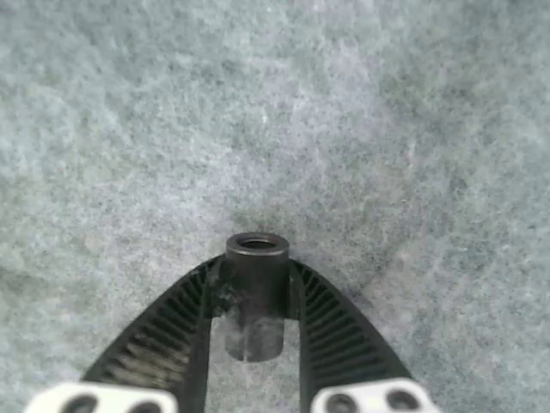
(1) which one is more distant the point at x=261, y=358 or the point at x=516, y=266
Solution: The point at x=516, y=266
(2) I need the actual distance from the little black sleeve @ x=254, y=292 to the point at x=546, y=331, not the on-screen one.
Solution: Approx. 0.114 m
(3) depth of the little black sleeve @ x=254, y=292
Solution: Approx. 0.110 m
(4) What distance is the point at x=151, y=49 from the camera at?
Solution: Approx. 0.117 m
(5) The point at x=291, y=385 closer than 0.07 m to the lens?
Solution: No
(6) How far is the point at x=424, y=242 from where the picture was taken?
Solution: Approx. 0.134 m
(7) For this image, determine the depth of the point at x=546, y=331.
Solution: Approx. 0.144 m
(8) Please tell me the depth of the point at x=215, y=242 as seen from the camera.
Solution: Approx. 0.128 m
